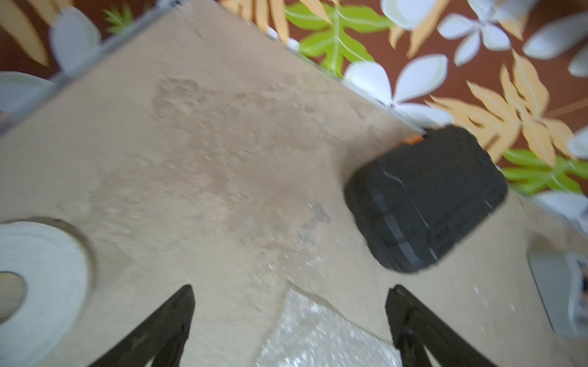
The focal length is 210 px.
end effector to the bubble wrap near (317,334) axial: 0.073 m.
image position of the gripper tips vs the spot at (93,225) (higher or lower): Lower.
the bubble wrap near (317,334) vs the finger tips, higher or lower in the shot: Lower.
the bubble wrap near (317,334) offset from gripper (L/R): Right by 0.028 m.
